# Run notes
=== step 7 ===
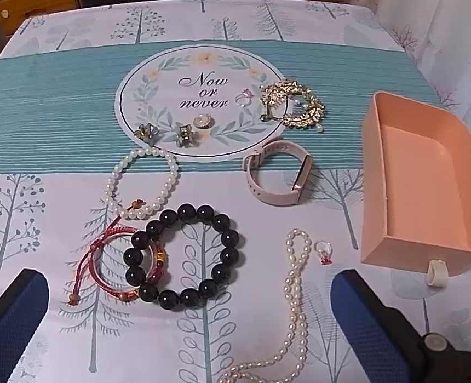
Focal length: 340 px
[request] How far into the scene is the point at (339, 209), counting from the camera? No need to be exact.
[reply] About 300mm
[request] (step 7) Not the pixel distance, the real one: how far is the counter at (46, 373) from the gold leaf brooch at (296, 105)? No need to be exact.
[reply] About 360mm
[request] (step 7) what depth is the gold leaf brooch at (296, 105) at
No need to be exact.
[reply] About 370mm
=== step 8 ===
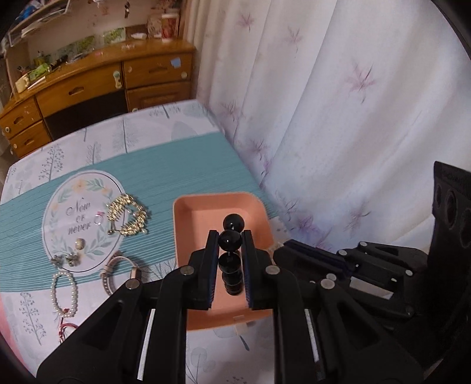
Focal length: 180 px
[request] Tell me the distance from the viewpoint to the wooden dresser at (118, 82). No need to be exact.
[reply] About 615mm
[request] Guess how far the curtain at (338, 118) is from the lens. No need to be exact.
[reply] About 252mm
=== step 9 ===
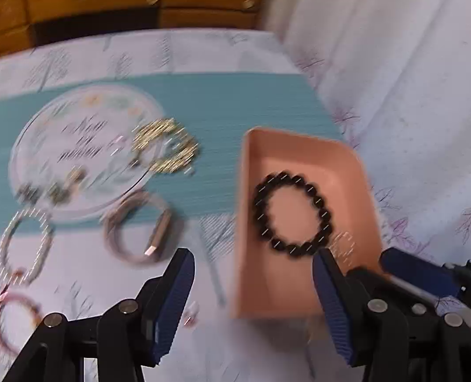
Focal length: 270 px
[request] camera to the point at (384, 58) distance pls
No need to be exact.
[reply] About 406mm
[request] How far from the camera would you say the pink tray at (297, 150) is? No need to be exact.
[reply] About 286mm
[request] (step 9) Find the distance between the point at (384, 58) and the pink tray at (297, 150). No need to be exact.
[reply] About 317mm
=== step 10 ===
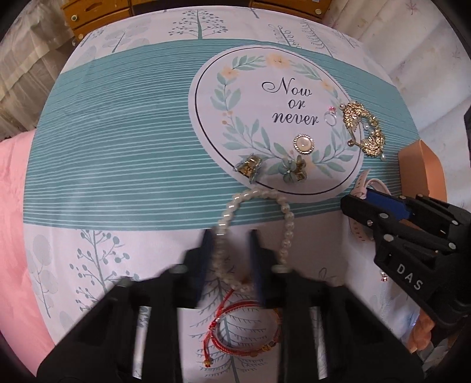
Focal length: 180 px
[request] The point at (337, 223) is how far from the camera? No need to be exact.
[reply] About 143mm
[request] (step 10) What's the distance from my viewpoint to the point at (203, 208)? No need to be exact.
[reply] About 133mm
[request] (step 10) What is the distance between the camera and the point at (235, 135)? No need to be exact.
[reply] About 150mm
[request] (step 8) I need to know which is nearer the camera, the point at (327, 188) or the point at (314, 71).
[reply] The point at (314, 71)
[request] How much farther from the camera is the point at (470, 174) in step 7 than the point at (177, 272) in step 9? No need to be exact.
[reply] 199mm
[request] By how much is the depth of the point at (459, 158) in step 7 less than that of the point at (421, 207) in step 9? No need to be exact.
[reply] 57mm
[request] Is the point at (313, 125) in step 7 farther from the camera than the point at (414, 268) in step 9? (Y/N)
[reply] Y
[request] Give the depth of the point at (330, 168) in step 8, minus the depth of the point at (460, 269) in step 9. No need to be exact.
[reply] 194mm
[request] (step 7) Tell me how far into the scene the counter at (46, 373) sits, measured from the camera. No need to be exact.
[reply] About 199mm
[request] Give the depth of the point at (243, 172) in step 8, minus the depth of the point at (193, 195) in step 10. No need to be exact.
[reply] 216mm
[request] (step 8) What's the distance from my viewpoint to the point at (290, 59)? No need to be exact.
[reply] About 322mm
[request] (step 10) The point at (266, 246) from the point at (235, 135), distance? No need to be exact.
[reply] About 94mm
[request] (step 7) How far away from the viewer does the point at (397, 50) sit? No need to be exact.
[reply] About 469mm
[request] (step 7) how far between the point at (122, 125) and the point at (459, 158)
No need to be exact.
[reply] About 384mm
